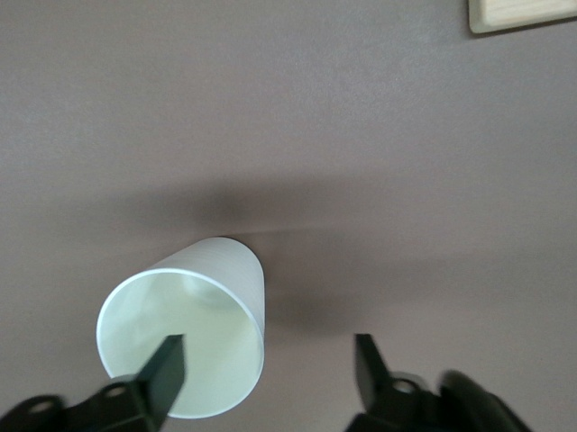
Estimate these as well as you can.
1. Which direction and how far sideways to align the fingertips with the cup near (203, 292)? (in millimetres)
left 46 millimetres
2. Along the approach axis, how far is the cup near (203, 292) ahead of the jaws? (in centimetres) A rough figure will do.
7 centimetres
